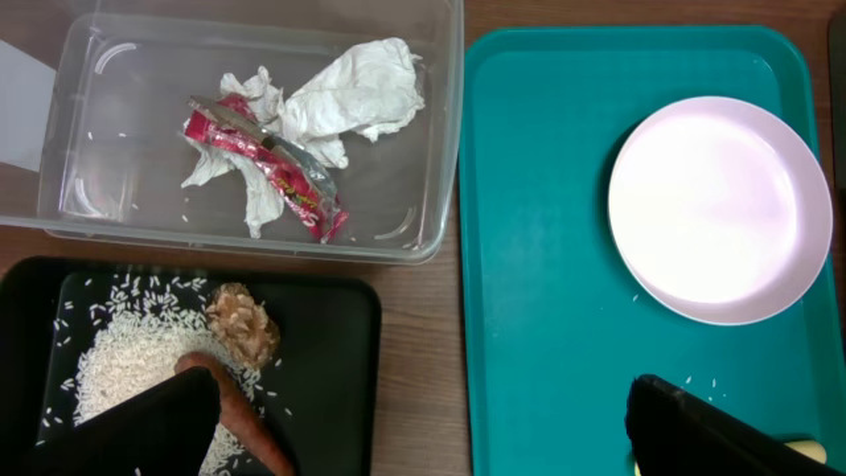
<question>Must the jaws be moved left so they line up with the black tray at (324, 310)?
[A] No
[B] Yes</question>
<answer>B</answer>
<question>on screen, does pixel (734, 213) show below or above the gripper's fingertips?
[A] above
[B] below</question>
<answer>A</answer>
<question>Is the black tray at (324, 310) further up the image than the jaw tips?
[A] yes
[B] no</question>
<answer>A</answer>
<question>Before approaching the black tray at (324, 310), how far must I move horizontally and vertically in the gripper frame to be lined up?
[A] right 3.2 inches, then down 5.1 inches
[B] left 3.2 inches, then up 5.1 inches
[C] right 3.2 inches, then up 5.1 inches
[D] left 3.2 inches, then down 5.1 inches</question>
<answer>D</answer>
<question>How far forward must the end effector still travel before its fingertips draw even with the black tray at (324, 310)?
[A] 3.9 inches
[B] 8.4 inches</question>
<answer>B</answer>
